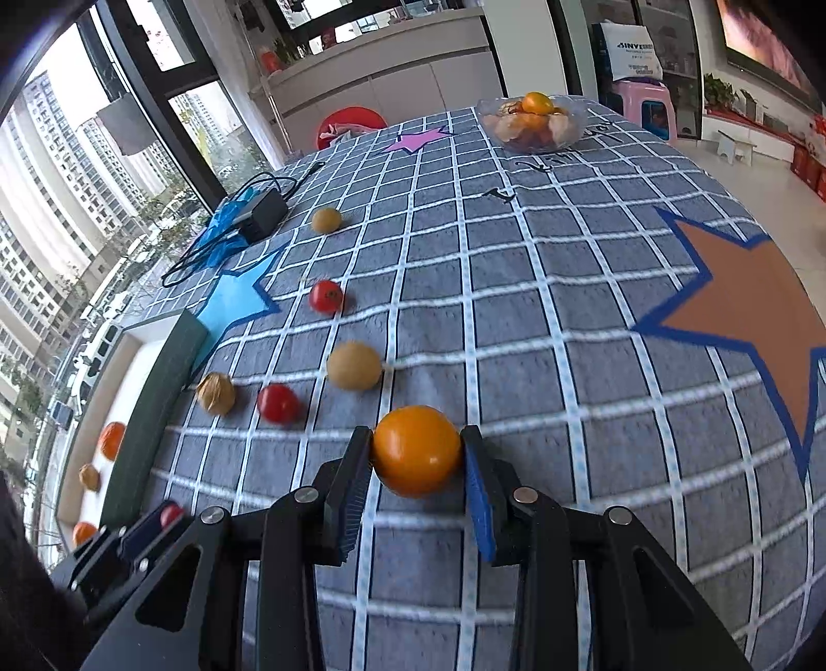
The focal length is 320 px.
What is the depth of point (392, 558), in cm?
10.8
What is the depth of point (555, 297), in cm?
15.5
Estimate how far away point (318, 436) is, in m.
0.153
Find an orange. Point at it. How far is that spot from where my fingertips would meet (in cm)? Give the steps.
Where the fingertips would meet: at (418, 440), depth: about 12.9 cm
Orange: at (417, 446), depth: about 10.3 cm
Ahead = object depth - fingertip depth = 10.3 - 12.9 = -2.6 cm
Right of the fingertips: about -0.1 cm
Down from the fingertips: about -0.5 cm
Straight-line distance = sqrt(ahead^2 + right^2 + down^2) = sqrt((-2.6)^2 + (-0.1)^2 + (-0.5)^2) = 2.6 cm
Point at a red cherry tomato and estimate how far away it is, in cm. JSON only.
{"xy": [276, 401], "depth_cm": 15.4}
